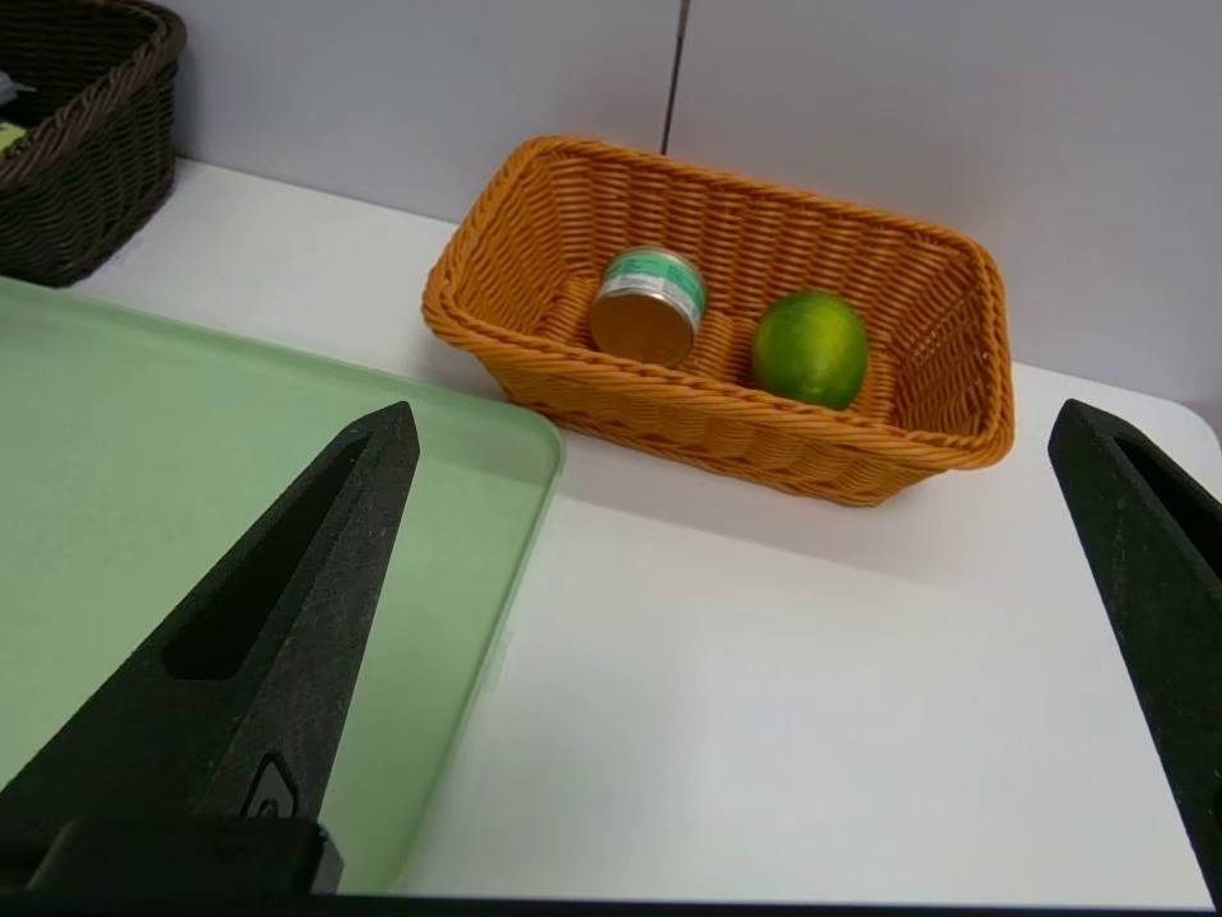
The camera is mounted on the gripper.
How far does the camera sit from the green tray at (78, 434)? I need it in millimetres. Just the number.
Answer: 427
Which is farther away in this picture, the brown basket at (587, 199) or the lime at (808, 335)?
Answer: brown basket
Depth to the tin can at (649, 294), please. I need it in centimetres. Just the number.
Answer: 45.8
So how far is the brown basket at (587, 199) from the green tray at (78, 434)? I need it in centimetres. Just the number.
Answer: 31.3
